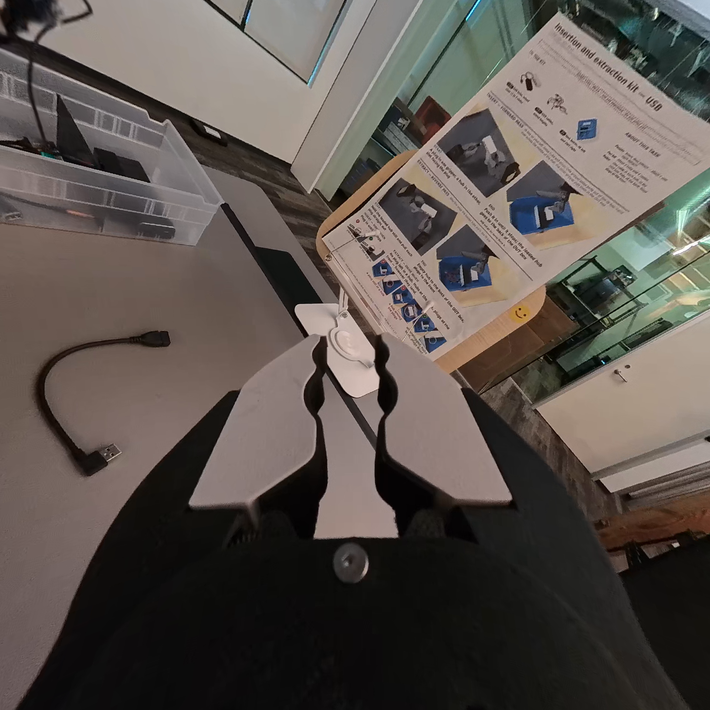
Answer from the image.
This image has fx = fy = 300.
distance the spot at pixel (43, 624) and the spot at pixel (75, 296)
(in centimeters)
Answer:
31.1
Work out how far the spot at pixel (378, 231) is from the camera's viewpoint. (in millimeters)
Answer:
488
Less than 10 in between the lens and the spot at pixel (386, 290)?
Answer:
No.
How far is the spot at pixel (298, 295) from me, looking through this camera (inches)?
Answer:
25.0
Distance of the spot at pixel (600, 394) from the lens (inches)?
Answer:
128.5
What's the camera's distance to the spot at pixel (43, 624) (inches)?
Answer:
8.1
